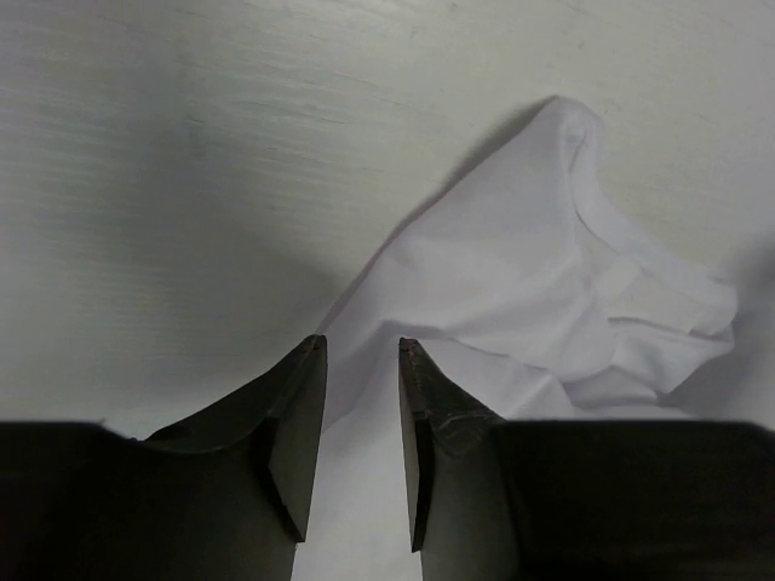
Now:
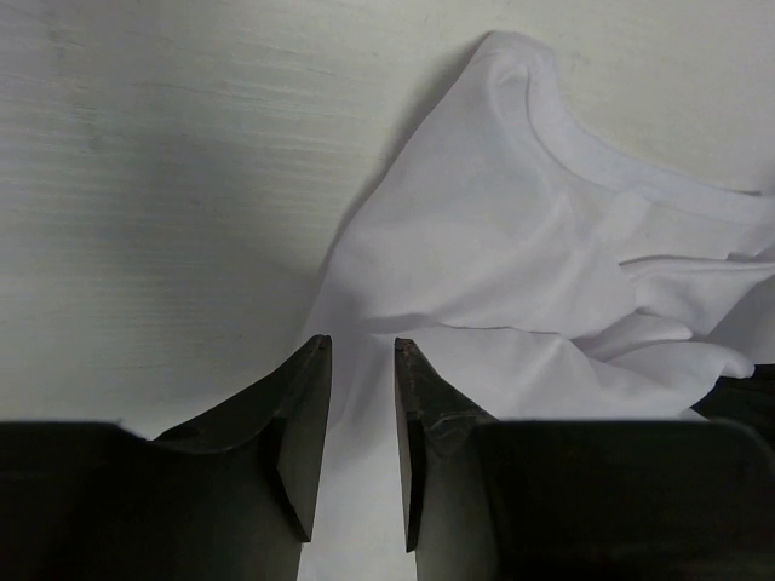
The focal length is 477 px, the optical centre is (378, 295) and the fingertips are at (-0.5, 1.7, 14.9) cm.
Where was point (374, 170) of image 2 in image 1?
[433, 191]
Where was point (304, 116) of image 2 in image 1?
[373, 138]
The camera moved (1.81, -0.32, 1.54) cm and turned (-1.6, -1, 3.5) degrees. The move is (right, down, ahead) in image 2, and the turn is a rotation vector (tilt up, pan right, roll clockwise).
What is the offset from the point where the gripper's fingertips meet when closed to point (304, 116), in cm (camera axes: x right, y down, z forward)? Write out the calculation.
Match in image 1: (373, 138)
Lens distortion: small
Without the rotation = (373, 138) rotated by (1.6, 1, -3.5) degrees = (371, 123)
Disparity in x = 371 − 304 = 67 px
Pixels from centre = 371 − 378 = -7 px
Depth = (focal length × move right − pixels from centre × move ahead) ÷ disparity = (477 × 1.81 − (-7) × 1.54) ÷ 67 = (863.37 − (-10.78)) ÷ 67 = 874.15 ÷ 67 = 13.0 cm
Right of the camera = (x − centre x) × depth ÷ focal length = (304 − 378) × 13.0 ÷ 477 = -2.0 cm
Down from the camera = (y − centre y) × depth ÷ focal length = (116 − 295) × 13.0 ÷ 477 = -4.9 cm
Offset = (right, down, depth) − fingertips = (-2.0, -4.9, 13.0) − (-0.5, 1.7, 14.9) = (-1.5, -6.6, -1.9) cm
Between the fingers? no
